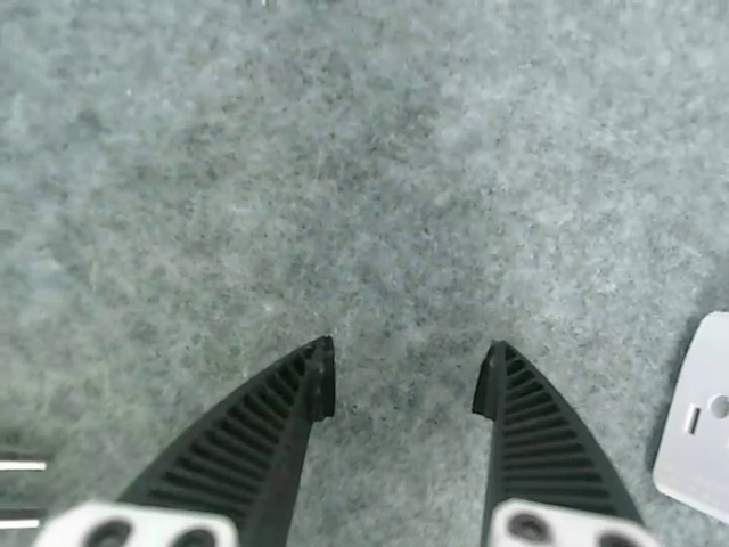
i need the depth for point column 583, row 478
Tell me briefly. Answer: About 83 mm from the camera.
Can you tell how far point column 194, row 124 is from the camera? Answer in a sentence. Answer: It's roughly 127 mm from the lens.
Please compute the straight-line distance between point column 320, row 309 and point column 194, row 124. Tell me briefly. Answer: About 55 mm apart.
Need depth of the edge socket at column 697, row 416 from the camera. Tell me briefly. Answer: About 130 mm.
